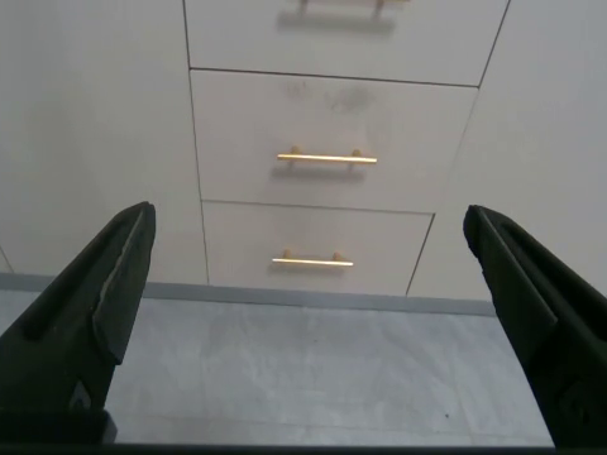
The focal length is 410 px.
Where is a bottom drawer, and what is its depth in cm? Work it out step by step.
Location: (315, 234)
Opposite edges: (208, 242), (419, 255)
Apparent size = sqrt((419 - 208)**2 + (255 - 242)**2) = 211 px
Actual size ~ 40.5 cm
Depth = focal length * actual size / apparent size = 410 * 40.5 / 211 = 78.7 cm
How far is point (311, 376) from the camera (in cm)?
76.1
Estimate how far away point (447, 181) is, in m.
0.684
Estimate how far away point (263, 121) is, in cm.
61.7
